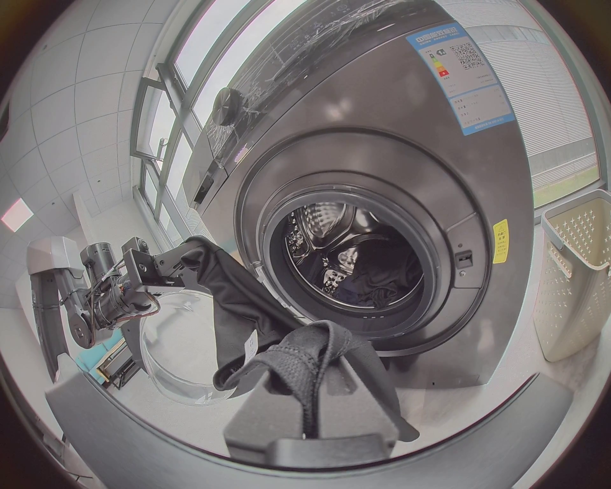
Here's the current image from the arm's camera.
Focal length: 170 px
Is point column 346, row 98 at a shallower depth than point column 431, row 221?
Yes
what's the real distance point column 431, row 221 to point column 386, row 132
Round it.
~11 centimetres
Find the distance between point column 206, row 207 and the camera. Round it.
~35 centimetres
